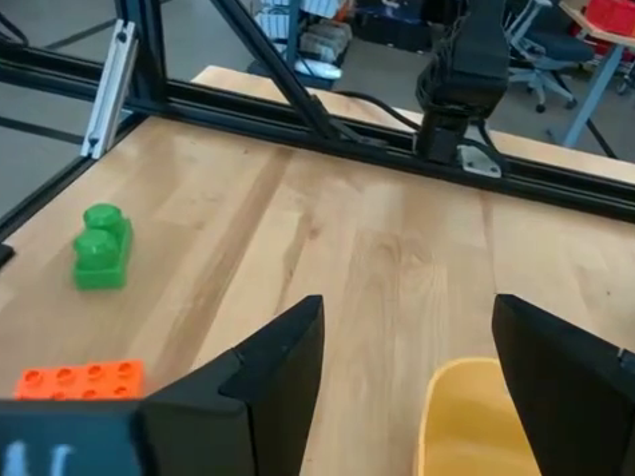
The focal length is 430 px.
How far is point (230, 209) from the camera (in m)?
0.414
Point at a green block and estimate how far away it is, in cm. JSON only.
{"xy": [102, 244], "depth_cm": 30.5}
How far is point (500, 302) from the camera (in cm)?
10.2
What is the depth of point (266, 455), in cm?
6.5
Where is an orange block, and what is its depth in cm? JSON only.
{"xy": [95, 381], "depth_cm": 24.8}
